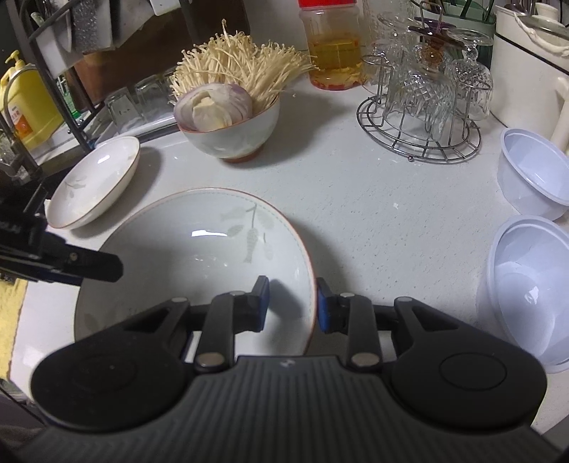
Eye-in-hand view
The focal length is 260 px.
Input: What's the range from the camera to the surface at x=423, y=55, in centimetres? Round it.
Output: about 19 cm
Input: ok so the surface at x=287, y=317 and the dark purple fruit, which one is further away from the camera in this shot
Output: not found
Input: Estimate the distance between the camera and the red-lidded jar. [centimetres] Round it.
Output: about 34 cm
